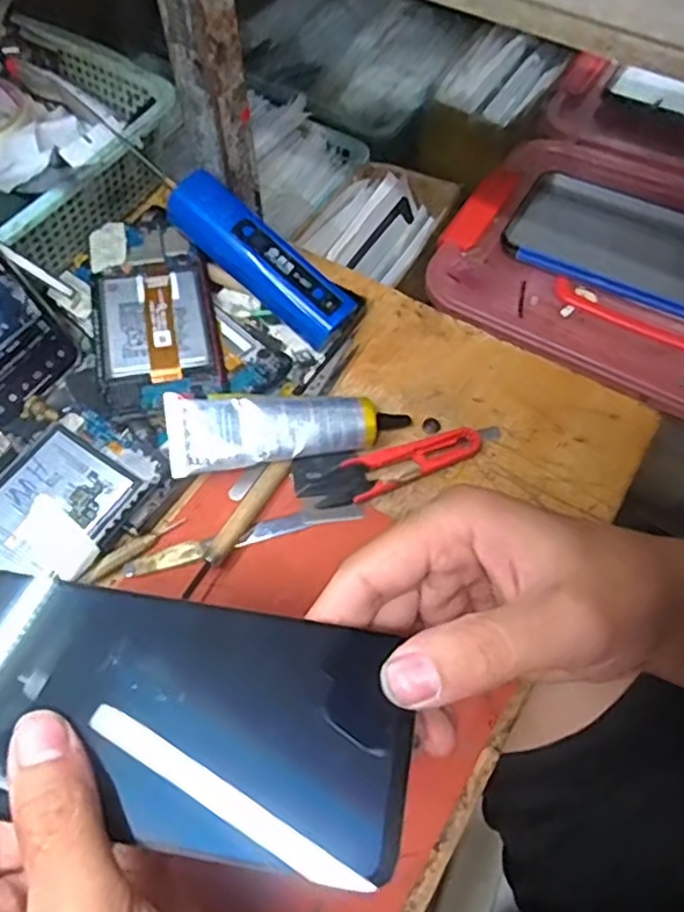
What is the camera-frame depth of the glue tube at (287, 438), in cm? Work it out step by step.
Opposite edges: (164, 423), (411, 423)
Actual size across the view ≈ 14.0 cm
Size in pixels = 411 − 164 = 247 px
Focal length ≈ 710 px
Distance = focal length × actual size ÷ size in pixels = 710 × 14.0 ÷ 247 = 40.2 cm
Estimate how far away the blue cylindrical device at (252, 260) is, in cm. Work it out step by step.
Opposite edges: (176, 186), (345, 329)
Actual size across the view ≈ 14.0 cm
Size in pixels = √((345 − 176)² + (329 − 186)²) = 221 px
Distance = focal length × actual size ÷ size in pixels = 710 × 14.0 ÷ 221 = 45.0 cm
